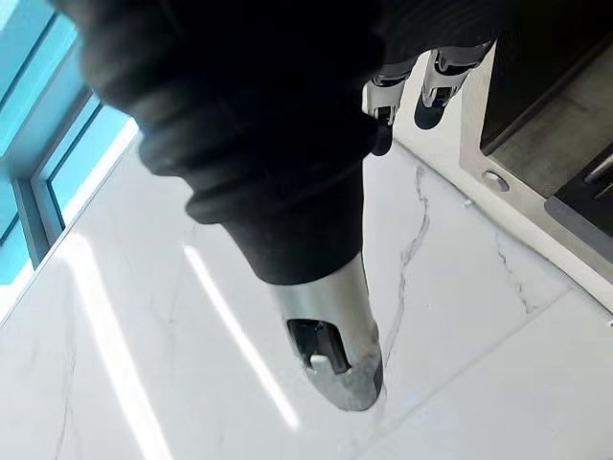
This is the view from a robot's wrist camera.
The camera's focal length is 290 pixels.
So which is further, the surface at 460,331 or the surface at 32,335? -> It would be the surface at 32,335.
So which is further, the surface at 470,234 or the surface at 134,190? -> It would be the surface at 134,190.
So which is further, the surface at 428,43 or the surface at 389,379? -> It would be the surface at 389,379.
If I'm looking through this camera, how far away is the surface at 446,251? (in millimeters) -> About 422 mm from the camera.
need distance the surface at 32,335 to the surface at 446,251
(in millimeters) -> I get 886 mm.
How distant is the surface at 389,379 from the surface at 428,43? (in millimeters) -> Around 423 mm, point to point.
